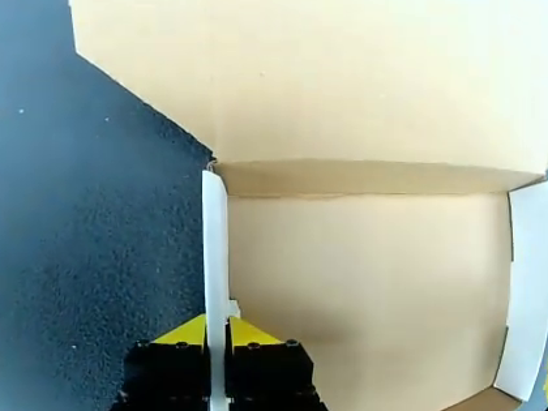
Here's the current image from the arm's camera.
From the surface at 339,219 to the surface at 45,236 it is 14 centimetres.
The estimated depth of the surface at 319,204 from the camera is 12 centimetres.
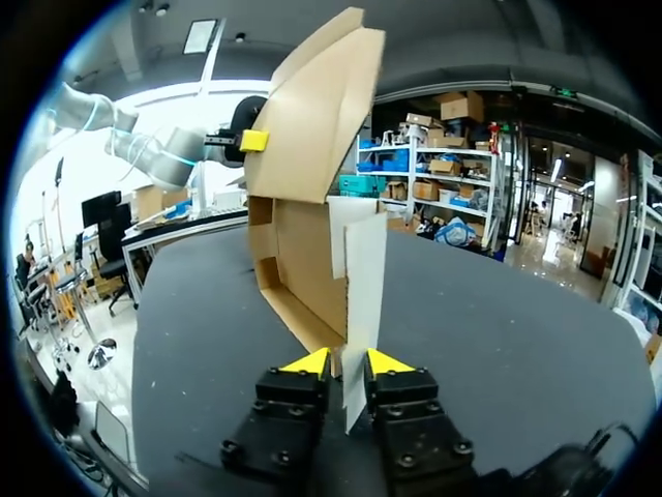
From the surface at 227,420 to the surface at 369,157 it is 390 centimetres.
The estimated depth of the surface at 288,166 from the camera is 15 centimetres.
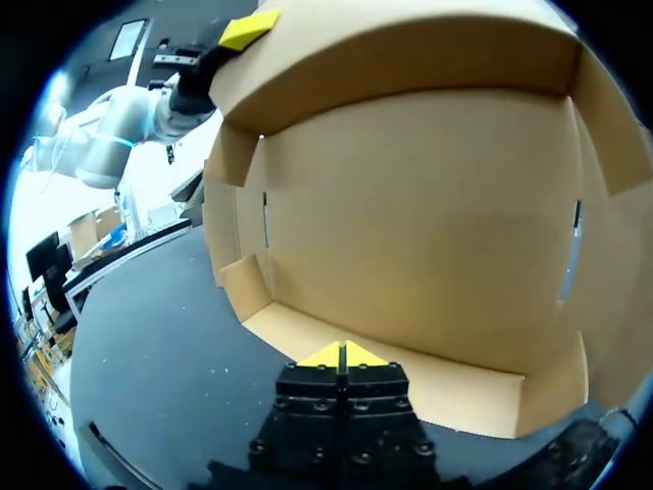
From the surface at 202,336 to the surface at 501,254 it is 20 centimetres.
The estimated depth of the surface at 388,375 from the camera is 7 centimetres.
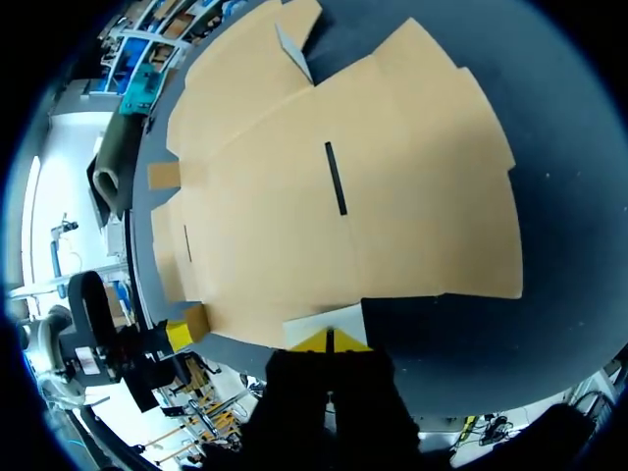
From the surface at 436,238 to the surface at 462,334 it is 5 centimetres.
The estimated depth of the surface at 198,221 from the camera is 18 centimetres.
